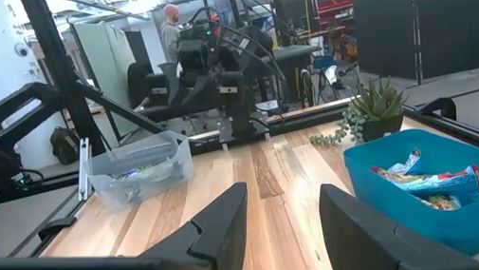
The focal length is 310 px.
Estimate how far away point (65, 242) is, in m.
0.506
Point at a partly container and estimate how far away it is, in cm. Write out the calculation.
Location: (154, 169)
Edge pixels: (94, 188), (190, 150)
Apparent size = sqrt((190 - 94)^2 + (188 - 150)^2) = 103 px
True size ≈ 18.8 cm
Distance = focal length * true size / apparent size = 310 * 18.8 / 103 = 56.6 cm
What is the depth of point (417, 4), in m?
3.380
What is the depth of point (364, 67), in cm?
425.5
